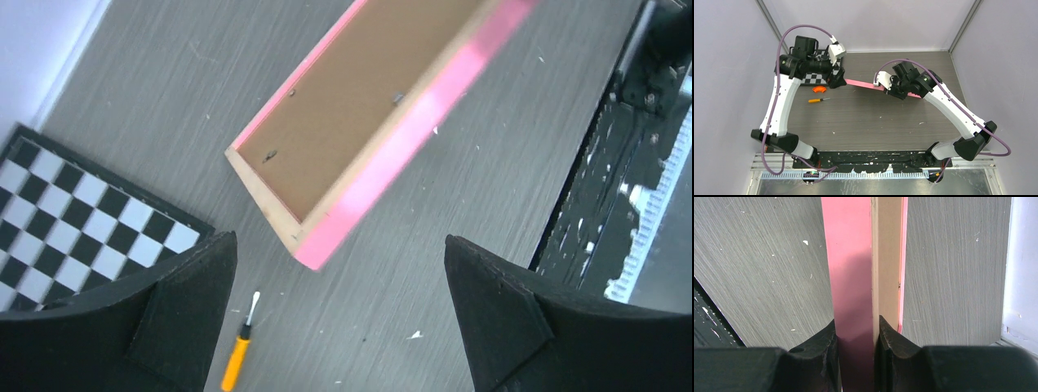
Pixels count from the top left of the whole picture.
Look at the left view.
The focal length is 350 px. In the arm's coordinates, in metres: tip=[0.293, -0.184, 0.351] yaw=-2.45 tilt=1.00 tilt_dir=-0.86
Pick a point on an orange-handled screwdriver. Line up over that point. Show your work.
Orange-handled screwdriver: pixel (236, 359)
Spot straight below the gripper: (344, 241)
Gap right in the picture ≈ -0.150 m
Gap up in the picture ≈ -0.155 m
Picture right, in the arm's axes = (cos(yaw), sin(yaw)) = (cos(-2.45), sin(-2.45)) = (-0.770, -0.638)
Picture up, in the arm's axes = (-sin(yaw), cos(yaw)) = (0.638, -0.770)
Move = gap right × picture right + gap up × picture up = -0.150 × (-0.770, -0.638) + (-0.155) × (0.638, -0.770) = (0.017, 0.215) m
Goal = tip + move = (0.293, -0.184) + (0.017, 0.215) = (0.310, 0.031) m
Length of the move = √(0.017² + 0.215²) = 0.216 m
Lined up before the move (within 0.02 m)? 0.216 ≥ 0.02, so no
